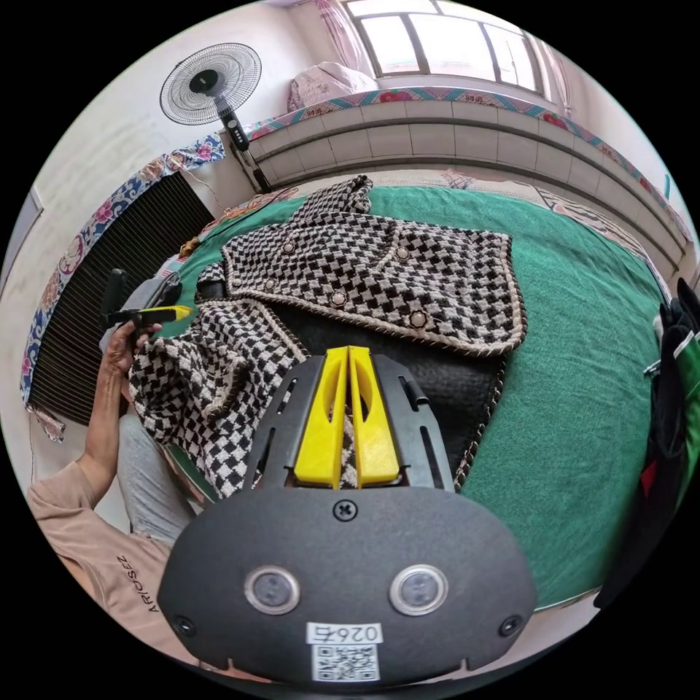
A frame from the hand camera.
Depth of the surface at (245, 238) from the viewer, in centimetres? Estimated at 146.1 cm.
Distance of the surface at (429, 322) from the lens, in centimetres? Its depth is about 87.0 cm.
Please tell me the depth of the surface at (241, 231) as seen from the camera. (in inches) The depth is 66.1 in.
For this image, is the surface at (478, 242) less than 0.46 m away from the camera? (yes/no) no
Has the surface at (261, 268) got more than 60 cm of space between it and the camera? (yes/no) yes
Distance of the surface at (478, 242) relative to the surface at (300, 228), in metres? Approximately 1.250 m.
